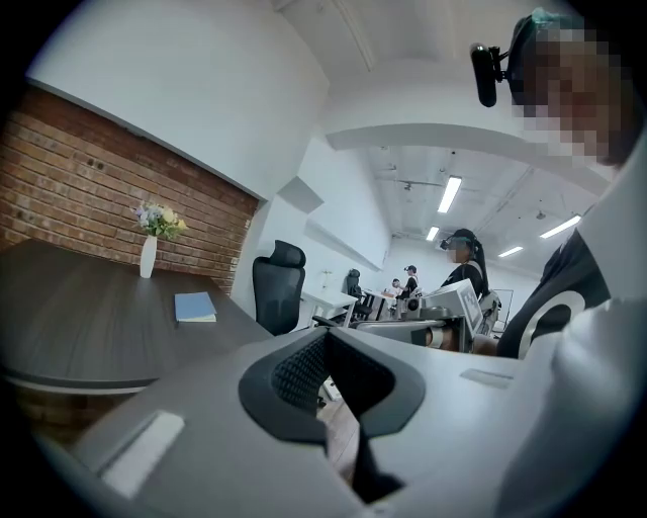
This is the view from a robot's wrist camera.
Operator: Depth to the point at (253, 245), please. (Unit: centimetres) Format: JSON
Robot: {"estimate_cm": 104.4}
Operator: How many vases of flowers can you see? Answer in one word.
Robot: One
Operator: Looking at this photo, what's the depth of the point at (288, 183)? (Unit: centimetres) Format: JSON
Robot: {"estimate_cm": 100.4}
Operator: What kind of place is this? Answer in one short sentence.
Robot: It is a bright indoor office or workspace with desks and chairs.
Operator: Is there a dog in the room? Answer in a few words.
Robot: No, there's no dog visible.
Operator: The point at (228, 213) or the notebook seen at (194, 307), farther from camera? Format: JSON
Robot: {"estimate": "point at (228, 213)"}
